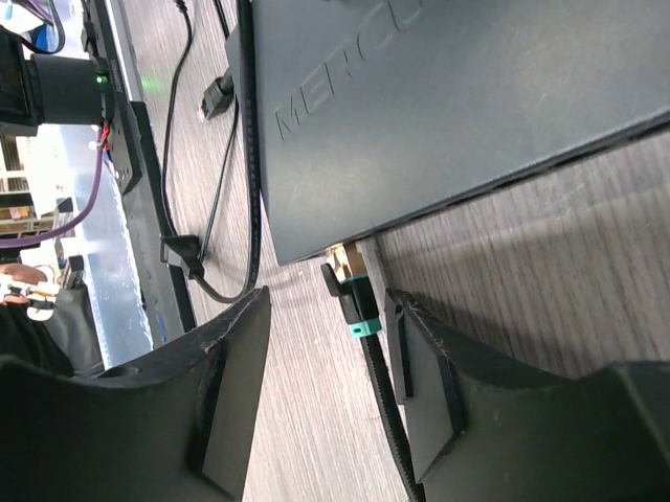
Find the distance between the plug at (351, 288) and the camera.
Approx. 145 millimeters.
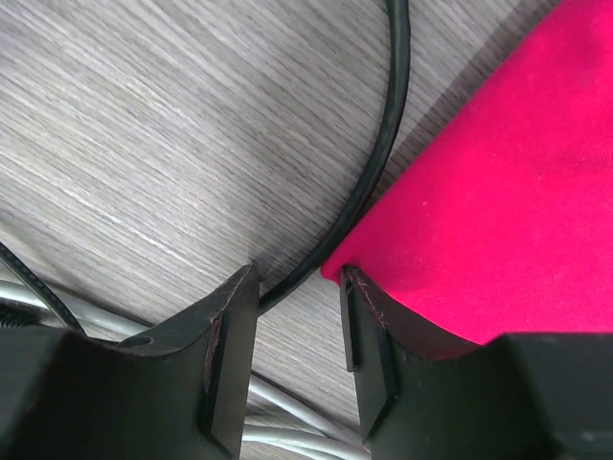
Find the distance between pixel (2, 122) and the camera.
Approx. 126 millimeters.
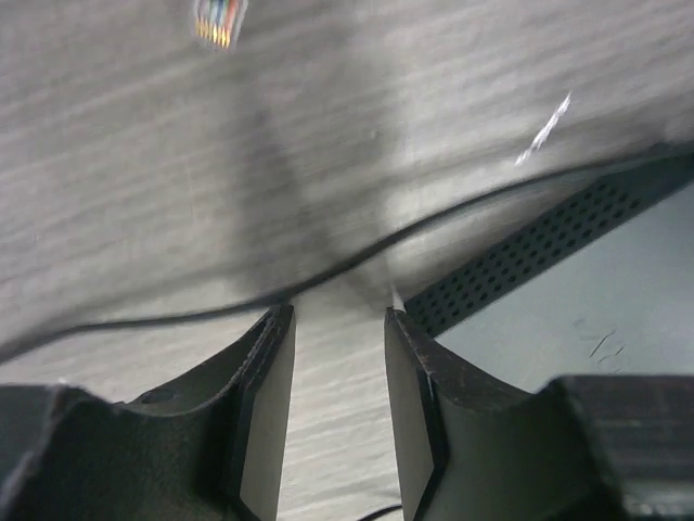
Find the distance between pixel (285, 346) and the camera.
Approx. 122 millimeters.
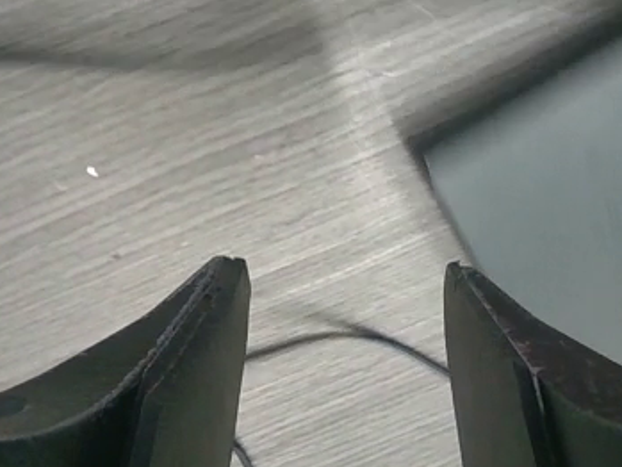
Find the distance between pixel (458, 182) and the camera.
Approx. 203 millimeters.
